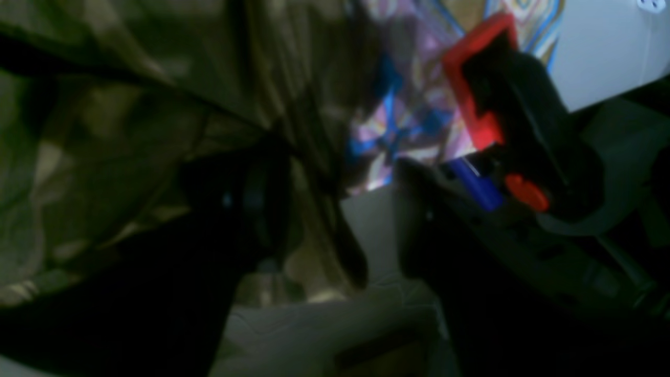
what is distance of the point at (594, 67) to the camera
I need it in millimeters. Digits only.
155
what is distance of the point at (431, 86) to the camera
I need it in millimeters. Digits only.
118
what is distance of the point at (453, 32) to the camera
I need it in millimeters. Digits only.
111
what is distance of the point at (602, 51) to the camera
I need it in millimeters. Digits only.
149
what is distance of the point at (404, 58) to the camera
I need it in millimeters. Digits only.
111
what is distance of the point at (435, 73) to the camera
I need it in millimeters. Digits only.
115
